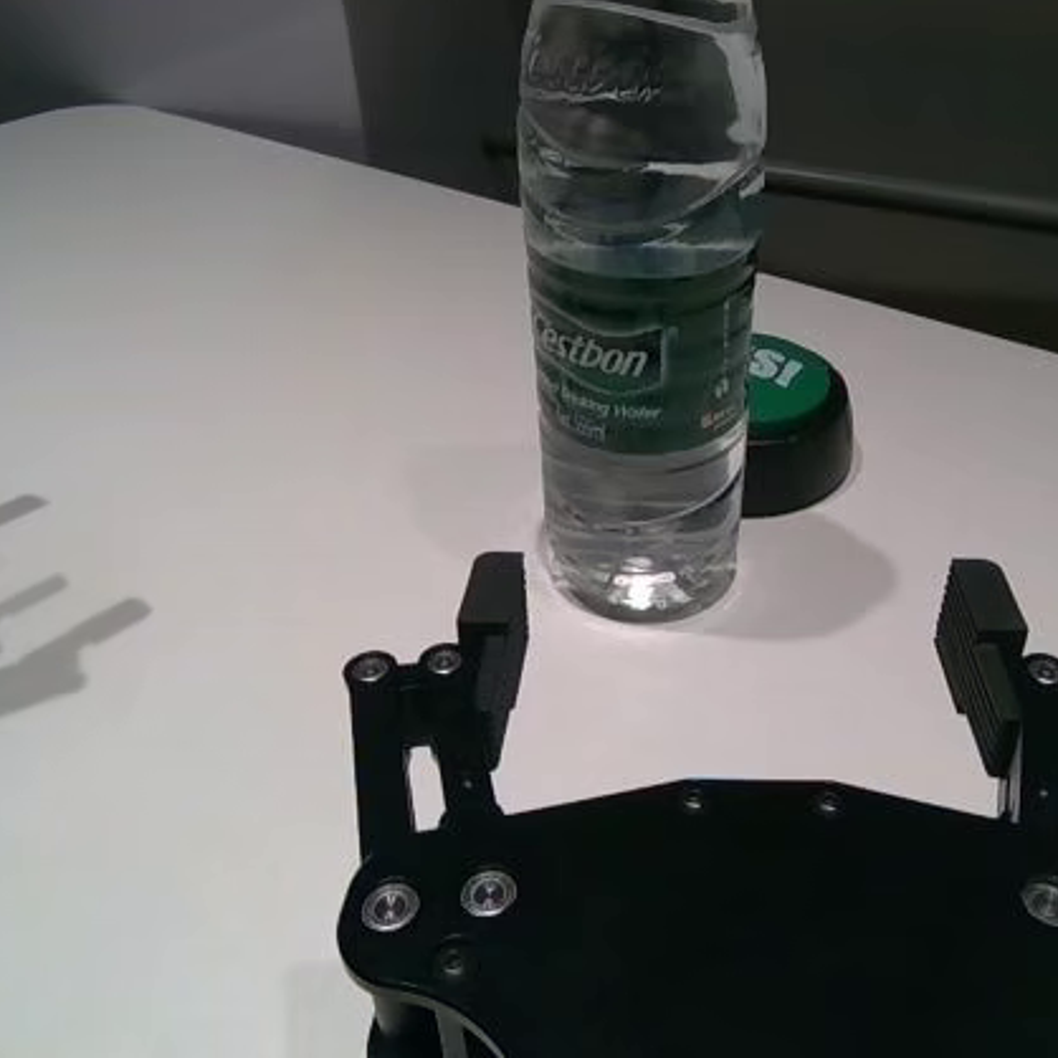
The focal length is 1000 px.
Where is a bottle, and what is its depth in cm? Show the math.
Location: (641, 274)
Edges: (525, 232), (758, 232)
Size in the image = 758 - 525 = 233 px
True size: about 5.8 cm
Depth = focal length * true size / size in the image = 1000 * 5.8 / 233 = 24.9 cm
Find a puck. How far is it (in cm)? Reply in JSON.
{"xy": [796, 413], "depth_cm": 35.3}
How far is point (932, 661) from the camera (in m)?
0.305
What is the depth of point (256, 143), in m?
0.687
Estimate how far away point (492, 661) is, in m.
0.150
